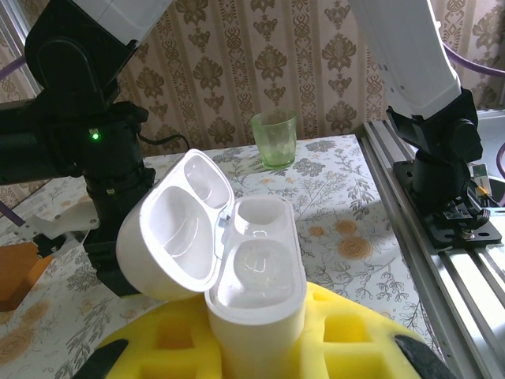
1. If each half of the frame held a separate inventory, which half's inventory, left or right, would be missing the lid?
right
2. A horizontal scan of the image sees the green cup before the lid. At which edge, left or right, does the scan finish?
left
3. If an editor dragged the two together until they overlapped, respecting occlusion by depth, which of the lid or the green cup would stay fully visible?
the lid
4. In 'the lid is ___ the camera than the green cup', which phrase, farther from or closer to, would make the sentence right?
closer to
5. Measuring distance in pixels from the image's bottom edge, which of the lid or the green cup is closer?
the lid
